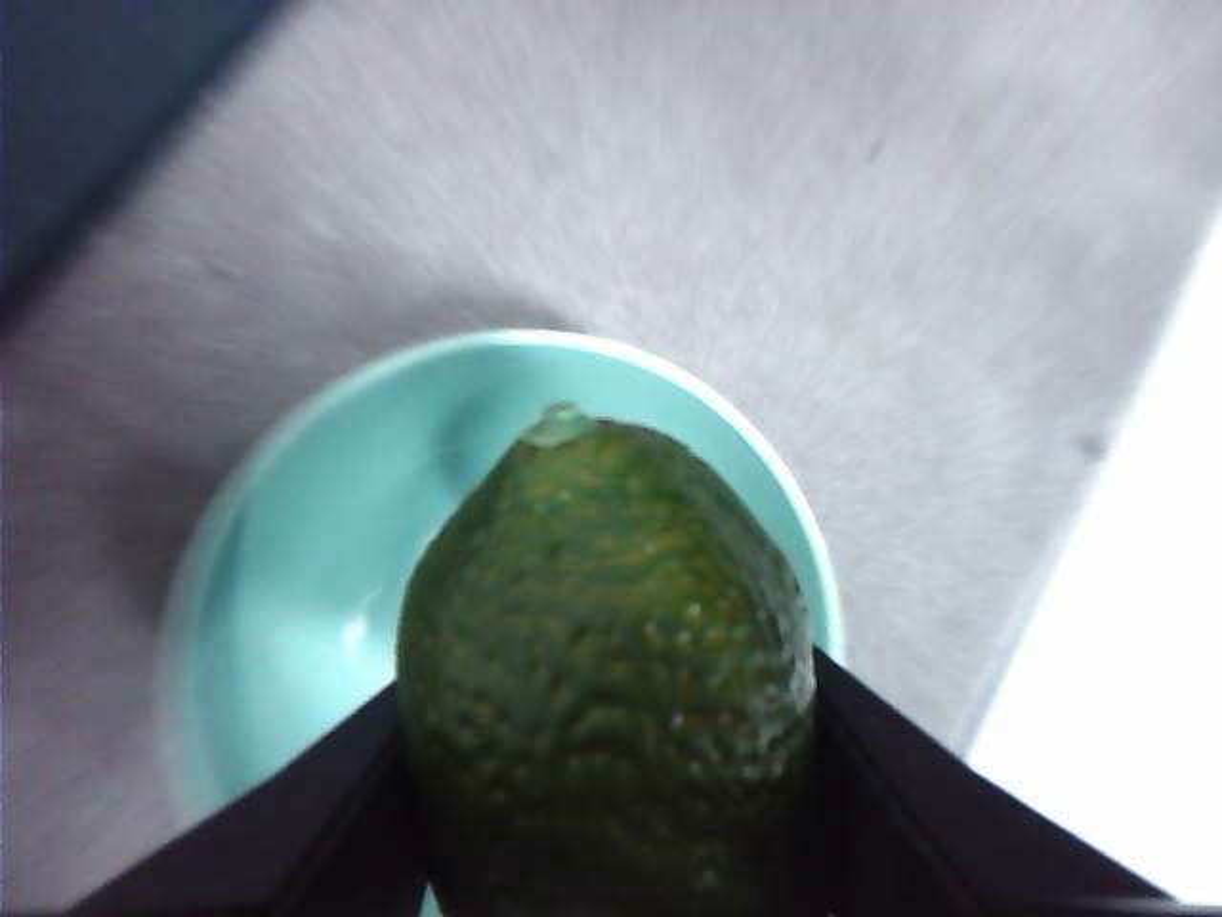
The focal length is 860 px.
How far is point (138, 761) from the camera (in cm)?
19.3
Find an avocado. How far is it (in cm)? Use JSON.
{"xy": [608, 673], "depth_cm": 8.7}
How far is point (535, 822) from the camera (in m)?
0.09
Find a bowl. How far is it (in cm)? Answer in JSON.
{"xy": [281, 616], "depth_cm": 19.2}
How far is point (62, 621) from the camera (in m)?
0.19
